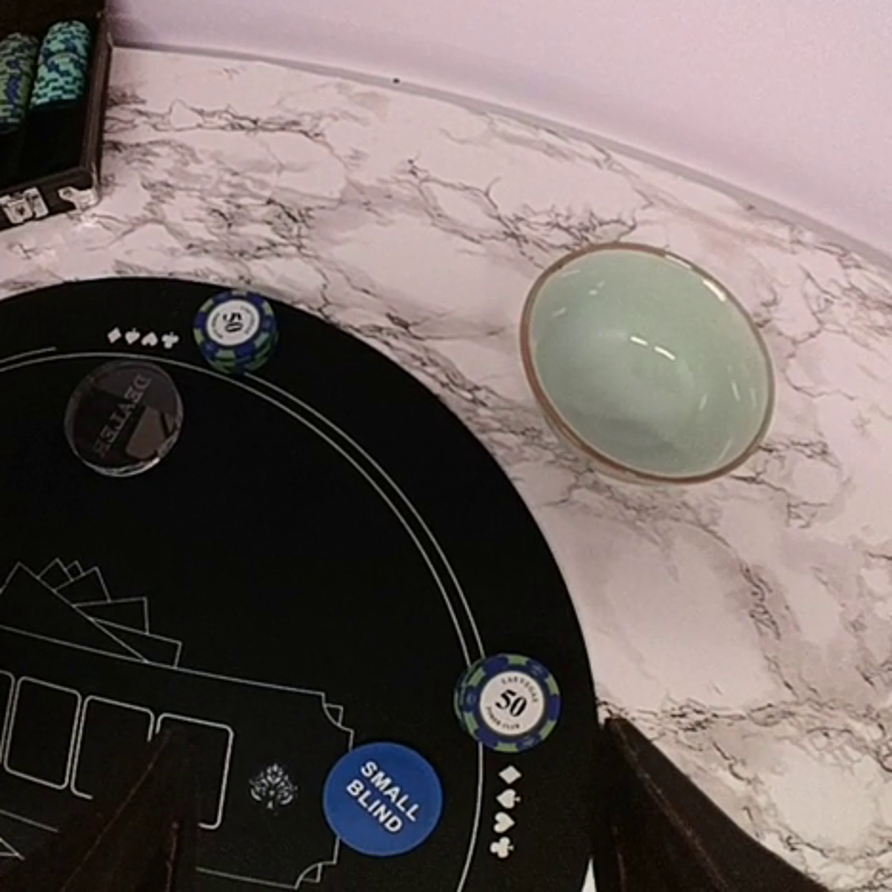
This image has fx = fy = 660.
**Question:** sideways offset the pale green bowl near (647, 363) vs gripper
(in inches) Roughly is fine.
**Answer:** right 5

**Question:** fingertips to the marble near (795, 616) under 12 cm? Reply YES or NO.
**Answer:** NO

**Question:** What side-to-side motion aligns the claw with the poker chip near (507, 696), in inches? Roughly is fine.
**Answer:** right 2

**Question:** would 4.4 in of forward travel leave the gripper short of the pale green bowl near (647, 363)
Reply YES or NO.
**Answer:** YES

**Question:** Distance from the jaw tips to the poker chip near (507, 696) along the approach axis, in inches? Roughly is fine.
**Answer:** 4

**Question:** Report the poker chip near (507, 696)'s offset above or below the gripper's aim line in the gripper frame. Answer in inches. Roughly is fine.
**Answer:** down 5

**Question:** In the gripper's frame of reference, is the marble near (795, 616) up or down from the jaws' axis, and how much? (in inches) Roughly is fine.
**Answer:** down 5

